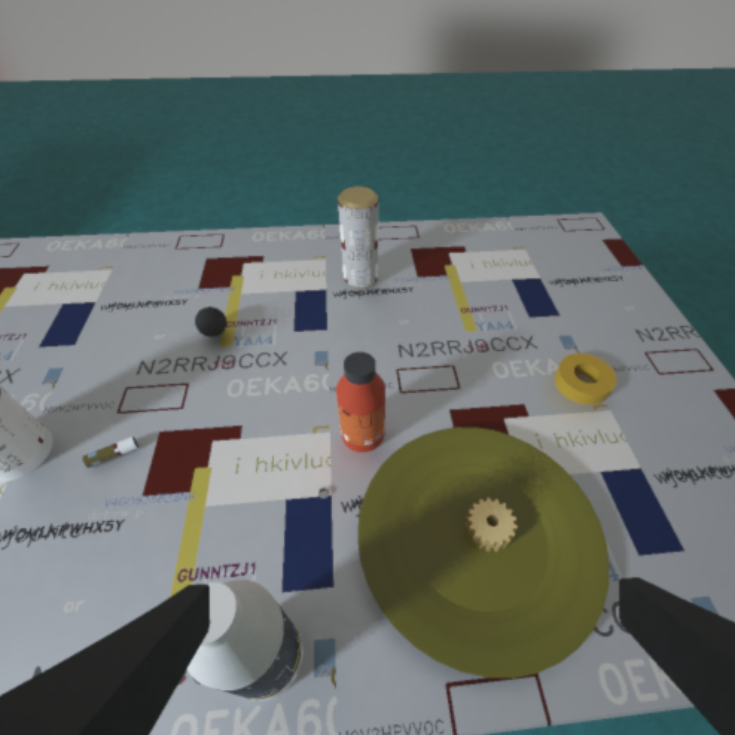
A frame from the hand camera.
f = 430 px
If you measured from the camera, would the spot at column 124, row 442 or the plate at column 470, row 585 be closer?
the plate at column 470, row 585
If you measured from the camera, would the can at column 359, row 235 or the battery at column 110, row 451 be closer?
the battery
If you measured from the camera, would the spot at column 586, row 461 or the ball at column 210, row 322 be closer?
the spot at column 586, row 461
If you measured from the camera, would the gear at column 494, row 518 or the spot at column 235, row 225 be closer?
the gear at column 494, row 518
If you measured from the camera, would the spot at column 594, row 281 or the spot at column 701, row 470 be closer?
the spot at column 701, row 470
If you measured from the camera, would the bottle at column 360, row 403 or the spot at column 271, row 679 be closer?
the spot at column 271, row 679
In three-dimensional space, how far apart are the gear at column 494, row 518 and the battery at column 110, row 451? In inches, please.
15.8 in
